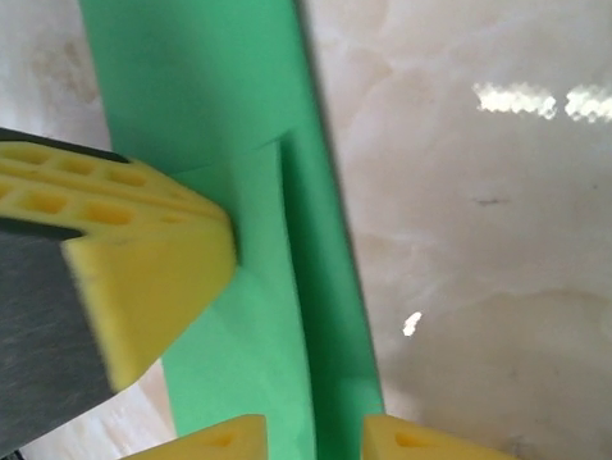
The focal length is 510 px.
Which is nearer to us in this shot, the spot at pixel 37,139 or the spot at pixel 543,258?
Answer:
The spot at pixel 543,258.
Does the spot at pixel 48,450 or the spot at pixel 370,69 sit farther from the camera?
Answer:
The spot at pixel 48,450.
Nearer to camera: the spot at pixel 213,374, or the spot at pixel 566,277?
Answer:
The spot at pixel 566,277.
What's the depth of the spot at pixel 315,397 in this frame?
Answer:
Around 4.5 inches.
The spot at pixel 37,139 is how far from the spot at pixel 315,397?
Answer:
Around 3.6 inches.
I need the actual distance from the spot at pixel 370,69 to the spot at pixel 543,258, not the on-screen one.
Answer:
Around 1.7 inches.
